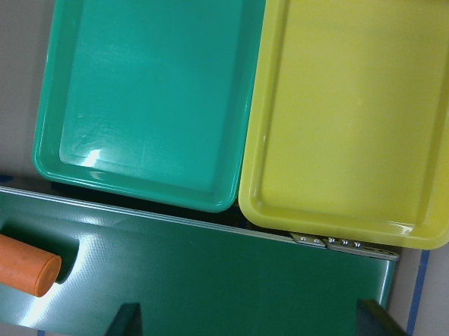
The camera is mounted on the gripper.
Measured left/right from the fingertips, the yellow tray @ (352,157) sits 15 centimetres right.
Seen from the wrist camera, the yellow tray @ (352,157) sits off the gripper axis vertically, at 6 centimetres up.
